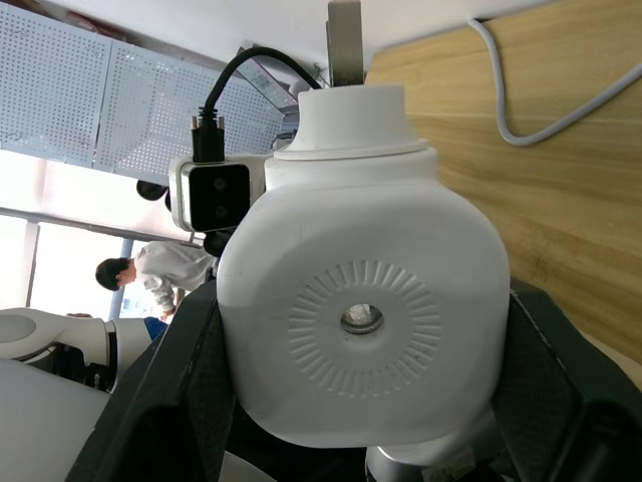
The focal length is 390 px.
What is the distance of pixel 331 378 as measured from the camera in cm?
8.1

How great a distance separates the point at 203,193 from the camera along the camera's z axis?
23.1 cm

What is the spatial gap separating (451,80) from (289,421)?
462 millimetres

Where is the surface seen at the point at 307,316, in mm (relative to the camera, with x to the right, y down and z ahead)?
(-3, 15, 77)

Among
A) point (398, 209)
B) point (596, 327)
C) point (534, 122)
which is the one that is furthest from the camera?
point (534, 122)

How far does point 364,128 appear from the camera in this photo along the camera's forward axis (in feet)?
0.25

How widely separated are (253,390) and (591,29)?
1.204ft

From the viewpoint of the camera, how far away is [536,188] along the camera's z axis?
318 millimetres

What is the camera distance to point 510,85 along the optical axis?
0.37m

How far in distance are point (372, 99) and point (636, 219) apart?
25.6 centimetres

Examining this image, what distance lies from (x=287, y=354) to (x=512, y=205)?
0.32 meters

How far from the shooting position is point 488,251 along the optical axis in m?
0.07

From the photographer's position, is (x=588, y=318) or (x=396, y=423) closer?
(x=396, y=423)

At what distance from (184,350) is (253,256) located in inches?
0.79

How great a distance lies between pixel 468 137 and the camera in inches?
16.07

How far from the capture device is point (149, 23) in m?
1.05

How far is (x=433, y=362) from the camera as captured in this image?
79 mm

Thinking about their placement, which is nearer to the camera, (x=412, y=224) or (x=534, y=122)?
(x=412, y=224)

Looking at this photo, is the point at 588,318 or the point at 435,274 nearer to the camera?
the point at 435,274

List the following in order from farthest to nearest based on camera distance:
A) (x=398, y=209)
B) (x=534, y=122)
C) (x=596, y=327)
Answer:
(x=534, y=122) > (x=596, y=327) > (x=398, y=209)

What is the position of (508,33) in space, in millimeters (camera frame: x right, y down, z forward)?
(185, -207, 382)

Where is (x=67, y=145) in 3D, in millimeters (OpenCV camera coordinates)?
(-927, -353, 1401)
